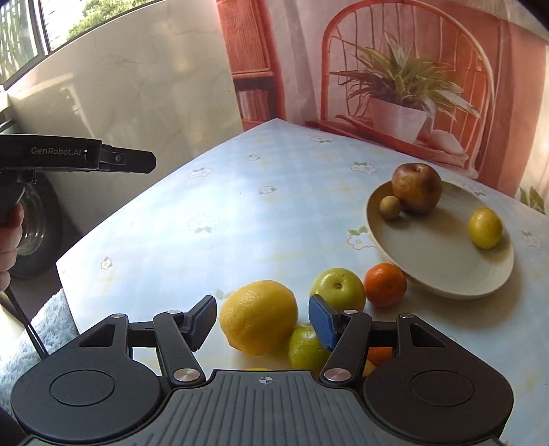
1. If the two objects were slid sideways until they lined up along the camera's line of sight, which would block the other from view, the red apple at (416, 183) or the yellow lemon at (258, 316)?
the yellow lemon
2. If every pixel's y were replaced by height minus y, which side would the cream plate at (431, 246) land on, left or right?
right
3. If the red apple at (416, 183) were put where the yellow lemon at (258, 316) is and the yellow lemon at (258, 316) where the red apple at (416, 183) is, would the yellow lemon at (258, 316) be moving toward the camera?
no
